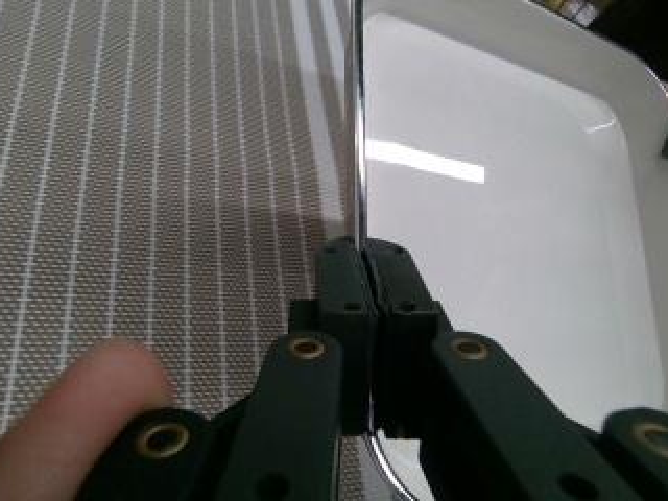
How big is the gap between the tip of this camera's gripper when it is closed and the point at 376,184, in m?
0.035

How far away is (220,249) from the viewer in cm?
18.0

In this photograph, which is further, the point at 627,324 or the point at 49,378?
the point at 627,324

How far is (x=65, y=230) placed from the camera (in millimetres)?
154

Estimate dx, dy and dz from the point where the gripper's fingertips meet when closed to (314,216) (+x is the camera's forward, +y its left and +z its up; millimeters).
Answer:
(97, 15, 24)

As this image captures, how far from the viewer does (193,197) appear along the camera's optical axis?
0.184 meters

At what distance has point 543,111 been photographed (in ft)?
0.615

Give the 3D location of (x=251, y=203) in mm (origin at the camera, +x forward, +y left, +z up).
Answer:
(197, 36, 20)

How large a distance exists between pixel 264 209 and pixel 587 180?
0.444 feet

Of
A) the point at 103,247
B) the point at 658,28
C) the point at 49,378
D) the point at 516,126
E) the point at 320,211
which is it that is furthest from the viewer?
the point at 658,28

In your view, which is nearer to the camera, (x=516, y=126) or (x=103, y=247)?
(x=103, y=247)

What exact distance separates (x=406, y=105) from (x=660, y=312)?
0.427 ft

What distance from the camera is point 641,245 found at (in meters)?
0.191

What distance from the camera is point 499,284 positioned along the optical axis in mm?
156

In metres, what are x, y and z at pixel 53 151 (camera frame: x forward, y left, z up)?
(0.164, 0.105, 0.037)

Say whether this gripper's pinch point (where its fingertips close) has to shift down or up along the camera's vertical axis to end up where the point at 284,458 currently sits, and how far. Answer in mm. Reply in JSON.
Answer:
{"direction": "down", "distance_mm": 16}

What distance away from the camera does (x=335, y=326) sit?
2.94 inches

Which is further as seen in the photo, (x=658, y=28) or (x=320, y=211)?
(x=658, y=28)

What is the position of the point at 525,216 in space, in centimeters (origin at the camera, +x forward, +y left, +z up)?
(16.9, -7.0, 1.3)

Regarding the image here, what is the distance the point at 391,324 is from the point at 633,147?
17.9 centimetres

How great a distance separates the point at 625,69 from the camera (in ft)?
0.603

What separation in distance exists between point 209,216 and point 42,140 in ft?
0.218

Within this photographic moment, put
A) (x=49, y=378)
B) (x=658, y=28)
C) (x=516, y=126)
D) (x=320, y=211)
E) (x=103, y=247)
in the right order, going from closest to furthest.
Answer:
(x=49, y=378), (x=103, y=247), (x=516, y=126), (x=320, y=211), (x=658, y=28)

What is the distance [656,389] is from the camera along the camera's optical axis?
17.2 cm

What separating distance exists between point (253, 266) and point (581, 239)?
0.129 m

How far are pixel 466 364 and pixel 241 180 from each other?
0.504ft

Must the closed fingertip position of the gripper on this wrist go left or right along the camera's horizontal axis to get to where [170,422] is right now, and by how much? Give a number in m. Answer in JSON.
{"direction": "left", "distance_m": 0.027}
